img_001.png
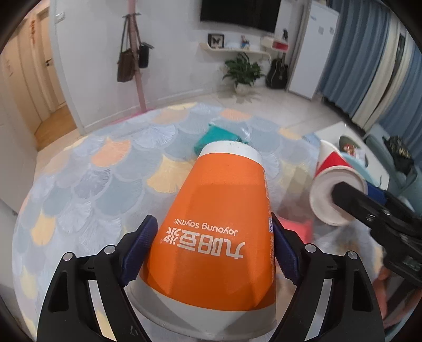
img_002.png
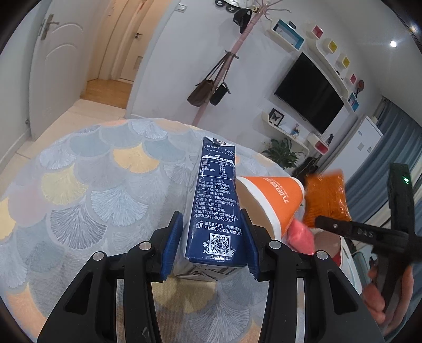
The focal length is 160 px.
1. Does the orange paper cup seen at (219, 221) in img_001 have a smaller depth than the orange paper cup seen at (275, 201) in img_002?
yes
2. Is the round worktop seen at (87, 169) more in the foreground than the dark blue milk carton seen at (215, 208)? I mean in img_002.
no
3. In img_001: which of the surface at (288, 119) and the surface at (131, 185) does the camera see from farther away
the surface at (288, 119)
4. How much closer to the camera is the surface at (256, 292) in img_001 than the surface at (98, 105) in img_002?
1396 mm
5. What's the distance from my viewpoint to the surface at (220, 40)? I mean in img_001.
around 1263 mm
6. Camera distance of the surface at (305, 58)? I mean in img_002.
around 1169 mm
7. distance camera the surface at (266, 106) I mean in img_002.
around 1620 mm
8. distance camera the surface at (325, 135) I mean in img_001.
around 841 mm
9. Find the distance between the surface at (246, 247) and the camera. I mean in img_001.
around 74 mm
